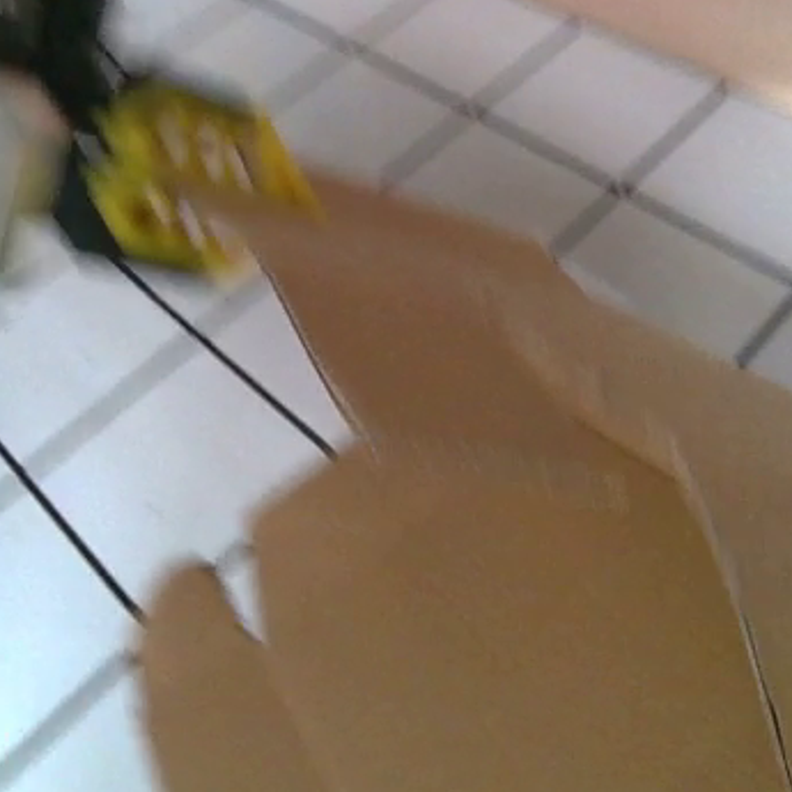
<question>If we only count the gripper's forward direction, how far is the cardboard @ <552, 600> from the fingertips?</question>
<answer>17.4 cm.</answer>
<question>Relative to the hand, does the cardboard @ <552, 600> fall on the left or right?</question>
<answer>Right.</answer>
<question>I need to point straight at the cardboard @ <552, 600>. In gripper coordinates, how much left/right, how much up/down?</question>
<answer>Right by 6.3 cm and down by 17.6 cm.</answer>
